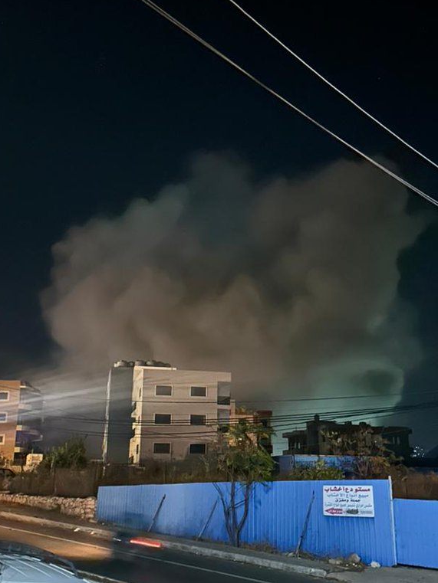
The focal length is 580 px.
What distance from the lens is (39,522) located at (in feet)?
95.6

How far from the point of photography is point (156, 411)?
6724 cm

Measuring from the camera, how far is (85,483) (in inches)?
1424

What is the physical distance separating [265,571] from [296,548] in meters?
3.56

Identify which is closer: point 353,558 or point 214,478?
point 353,558

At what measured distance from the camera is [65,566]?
26.0 ft

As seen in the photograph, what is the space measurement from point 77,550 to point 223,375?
50.8 meters

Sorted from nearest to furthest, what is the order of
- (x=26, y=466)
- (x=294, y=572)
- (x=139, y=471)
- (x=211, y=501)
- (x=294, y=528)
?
(x=294, y=572), (x=294, y=528), (x=211, y=501), (x=139, y=471), (x=26, y=466)

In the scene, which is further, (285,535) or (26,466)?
(26,466)

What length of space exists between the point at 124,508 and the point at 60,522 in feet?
10.5

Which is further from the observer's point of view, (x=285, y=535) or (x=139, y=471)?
(x=139, y=471)

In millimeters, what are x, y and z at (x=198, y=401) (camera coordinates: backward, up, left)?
(-67980, -13110, 2410)

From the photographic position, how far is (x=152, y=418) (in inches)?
2634

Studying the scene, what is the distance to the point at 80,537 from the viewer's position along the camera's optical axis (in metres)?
23.8

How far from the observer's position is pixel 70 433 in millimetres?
72173

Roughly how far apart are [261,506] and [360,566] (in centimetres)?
529

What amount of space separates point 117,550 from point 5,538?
406cm

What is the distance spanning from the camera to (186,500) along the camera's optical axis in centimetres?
2592

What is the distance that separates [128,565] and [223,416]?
2049 inches

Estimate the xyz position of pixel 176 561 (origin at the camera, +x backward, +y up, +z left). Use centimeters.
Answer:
(-1813, -860, 135)

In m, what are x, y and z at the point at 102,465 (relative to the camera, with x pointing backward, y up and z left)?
(-38.46, -11.69, 7.72)

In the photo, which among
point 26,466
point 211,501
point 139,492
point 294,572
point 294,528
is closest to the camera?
point 294,572
